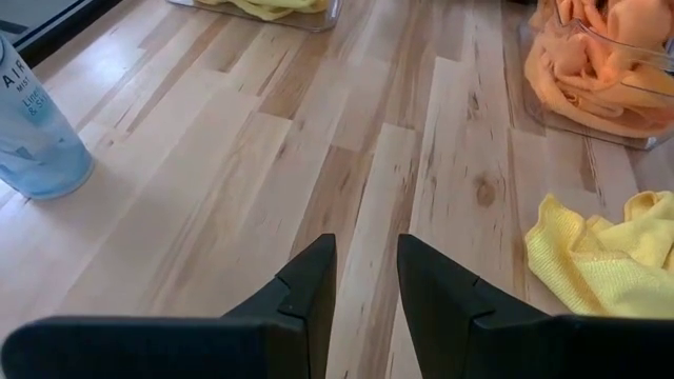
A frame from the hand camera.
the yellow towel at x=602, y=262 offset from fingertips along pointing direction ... 4.0 in
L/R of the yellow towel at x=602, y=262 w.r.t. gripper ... right
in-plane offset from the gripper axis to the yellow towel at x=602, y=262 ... right 6.6 in / down 2.6 in
